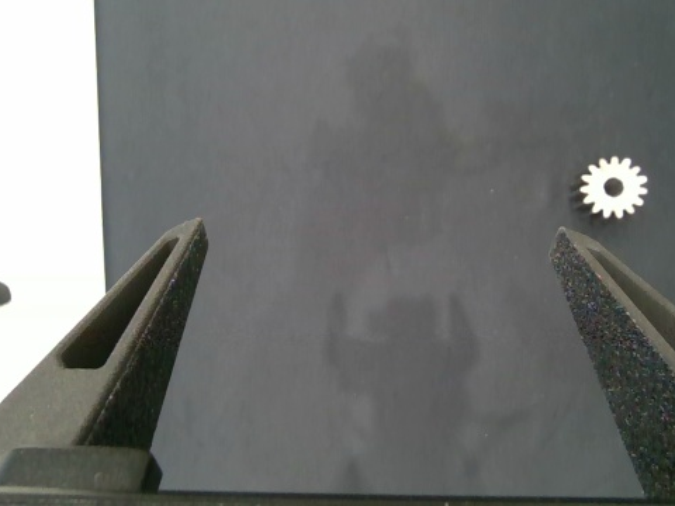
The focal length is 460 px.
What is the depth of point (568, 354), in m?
0.398
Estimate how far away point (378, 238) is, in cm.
42.9
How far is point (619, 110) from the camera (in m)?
0.406
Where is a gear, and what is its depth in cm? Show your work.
Location: (615, 189)
Edges: (610, 215), (616, 157)
Size in the image = √((616 − 610)² + (215 − 157)²) = 58 px
Physical size ≈ 4.9 cm
Depth = focal length × physical size ÷ size in the image = 460 × 4.9 ÷ 58 = 38.9 cm
